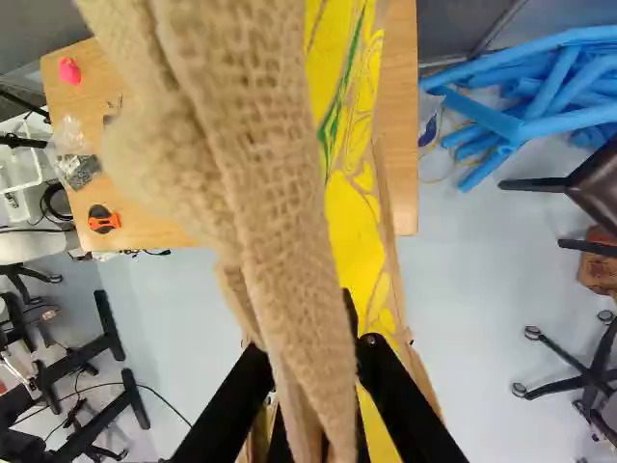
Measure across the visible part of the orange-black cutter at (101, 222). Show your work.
Real size: about 8.0 cm
Edges: (97, 232), (108, 209)
Size in the image = sqrt((108 - 97)^2 + (232 - 209)^2) = 25 px
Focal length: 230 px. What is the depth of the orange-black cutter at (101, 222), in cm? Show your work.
Distance from the camera = focal length * real size / size in the image = 230 * 8.0 / 25 = 73.6 cm
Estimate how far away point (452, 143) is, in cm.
110.8
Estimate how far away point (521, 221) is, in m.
1.173
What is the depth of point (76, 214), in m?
0.733
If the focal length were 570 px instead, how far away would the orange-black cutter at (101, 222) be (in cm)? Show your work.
Distance from the camera = focal length * real size / size in the image = 570 * 8.0 / 25 = 182.4 cm
